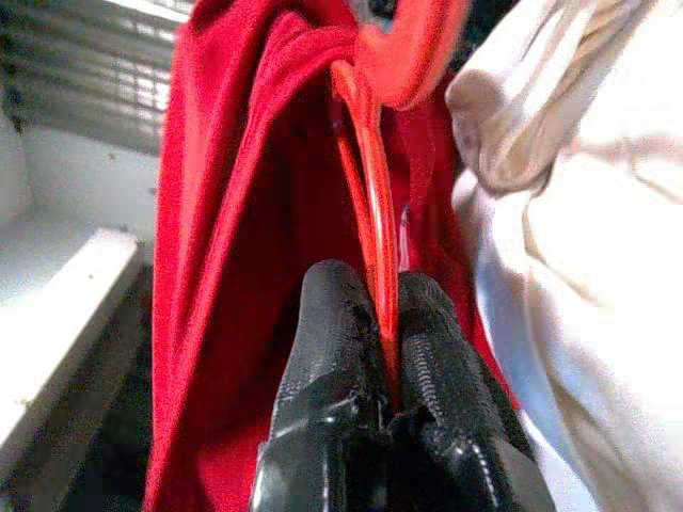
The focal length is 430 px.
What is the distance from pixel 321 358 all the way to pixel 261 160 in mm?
67

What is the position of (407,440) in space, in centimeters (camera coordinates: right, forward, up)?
(0.9, 6.0, -2.6)

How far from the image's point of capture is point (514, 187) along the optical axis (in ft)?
0.510

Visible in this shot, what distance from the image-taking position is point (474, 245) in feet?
0.564

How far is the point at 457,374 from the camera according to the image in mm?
63

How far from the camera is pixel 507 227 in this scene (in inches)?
6.10

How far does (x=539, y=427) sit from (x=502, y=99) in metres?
0.109

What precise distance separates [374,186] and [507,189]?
9.7 centimetres

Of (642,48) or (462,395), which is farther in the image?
(642,48)

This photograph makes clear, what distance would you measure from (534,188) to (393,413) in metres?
0.119

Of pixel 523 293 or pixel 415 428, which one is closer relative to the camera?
pixel 415 428

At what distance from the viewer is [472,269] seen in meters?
0.174

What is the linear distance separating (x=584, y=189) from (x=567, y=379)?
57 millimetres

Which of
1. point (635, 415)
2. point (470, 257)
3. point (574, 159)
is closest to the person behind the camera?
point (635, 415)

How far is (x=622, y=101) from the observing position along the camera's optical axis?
0.119 metres

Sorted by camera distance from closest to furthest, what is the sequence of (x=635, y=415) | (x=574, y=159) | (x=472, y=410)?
(x=472, y=410) → (x=635, y=415) → (x=574, y=159)

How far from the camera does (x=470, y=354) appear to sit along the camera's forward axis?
6.7 cm

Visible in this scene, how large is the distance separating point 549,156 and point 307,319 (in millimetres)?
116

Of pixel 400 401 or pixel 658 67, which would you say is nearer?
pixel 400 401

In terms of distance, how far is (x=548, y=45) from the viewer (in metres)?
0.126

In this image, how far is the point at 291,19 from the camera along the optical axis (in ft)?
0.430

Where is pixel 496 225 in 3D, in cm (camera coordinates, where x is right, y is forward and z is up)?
(5.7, 15.9, 1.1)

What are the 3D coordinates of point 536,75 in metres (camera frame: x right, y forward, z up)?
(0.060, 0.132, 0.055)
